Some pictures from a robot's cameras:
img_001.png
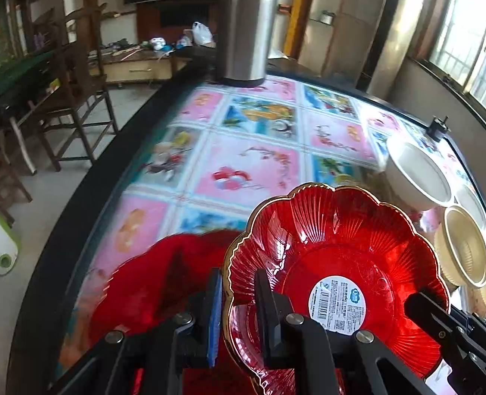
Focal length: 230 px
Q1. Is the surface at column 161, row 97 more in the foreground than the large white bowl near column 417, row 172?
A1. No.

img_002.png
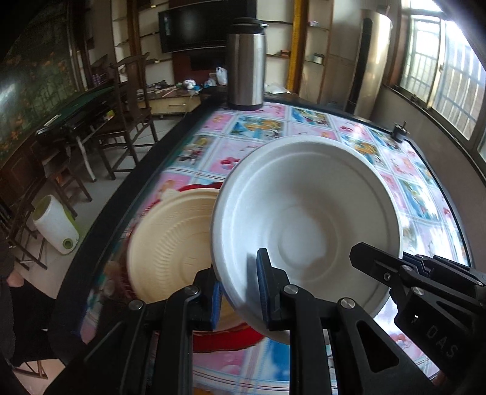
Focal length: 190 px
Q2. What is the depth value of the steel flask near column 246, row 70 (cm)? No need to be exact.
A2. The steel flask near column 246, row 70 sits about 45 cm away.

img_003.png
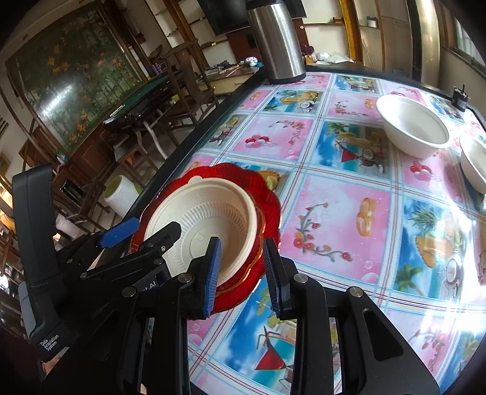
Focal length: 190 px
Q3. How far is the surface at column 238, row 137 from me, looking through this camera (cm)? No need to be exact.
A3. 36 cm.

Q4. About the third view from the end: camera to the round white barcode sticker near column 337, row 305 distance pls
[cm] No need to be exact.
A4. Depth: 14 cm.

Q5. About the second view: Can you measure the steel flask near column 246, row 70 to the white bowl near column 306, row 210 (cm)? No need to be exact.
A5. roughly 51 cm

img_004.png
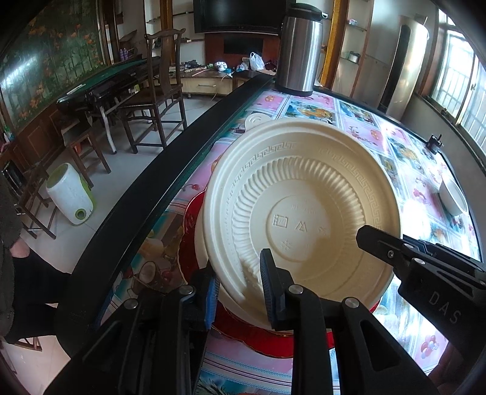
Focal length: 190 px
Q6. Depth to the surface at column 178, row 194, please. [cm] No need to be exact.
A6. That's 24 cm.

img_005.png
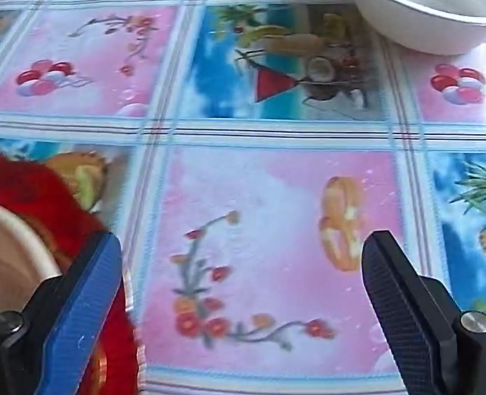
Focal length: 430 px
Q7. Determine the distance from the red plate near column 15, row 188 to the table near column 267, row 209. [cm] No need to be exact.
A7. roughly 13 cm

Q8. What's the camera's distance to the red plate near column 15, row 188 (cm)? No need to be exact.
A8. It's 19 cm away.

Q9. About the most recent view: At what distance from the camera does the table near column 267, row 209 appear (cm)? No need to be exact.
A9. Roughly 23 cm from the viewpoint.

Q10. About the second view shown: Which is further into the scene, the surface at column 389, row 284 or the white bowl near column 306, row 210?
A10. The white bowl near column 306, row 210, it's more distant.

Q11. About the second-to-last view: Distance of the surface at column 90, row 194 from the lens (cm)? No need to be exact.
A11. About 108 cm from the camera.

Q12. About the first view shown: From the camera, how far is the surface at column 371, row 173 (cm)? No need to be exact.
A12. About 34 cm from the camera.

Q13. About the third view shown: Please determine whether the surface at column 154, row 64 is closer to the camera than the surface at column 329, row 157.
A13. No.

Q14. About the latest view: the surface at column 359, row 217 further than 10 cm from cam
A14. Yes.

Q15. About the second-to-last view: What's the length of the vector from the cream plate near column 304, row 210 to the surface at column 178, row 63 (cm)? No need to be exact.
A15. I get 160 cm.

